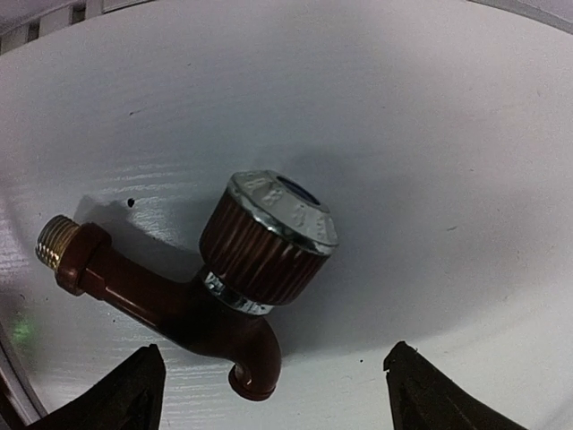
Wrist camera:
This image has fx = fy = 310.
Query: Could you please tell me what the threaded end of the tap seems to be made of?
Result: Brass-coloured metal
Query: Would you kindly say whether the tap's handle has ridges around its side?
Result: Yes, it does.
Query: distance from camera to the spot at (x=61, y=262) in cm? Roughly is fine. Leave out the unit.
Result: 9
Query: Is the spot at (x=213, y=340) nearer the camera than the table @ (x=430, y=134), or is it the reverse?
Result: spot at (x=213, y=340)
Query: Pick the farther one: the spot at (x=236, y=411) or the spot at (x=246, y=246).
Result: spot at (x=236, y=411)
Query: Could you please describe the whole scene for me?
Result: A brown tap with a silver-topped handle lies on a white surface that has a few dark specks and faint marks. Its threaded end points to the left and its spout curves towards the bottom of the picture. Two dark gripper fingers reach in from the bottom edge, and the lighting is rather dim.
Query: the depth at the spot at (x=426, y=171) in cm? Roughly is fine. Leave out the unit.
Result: 12
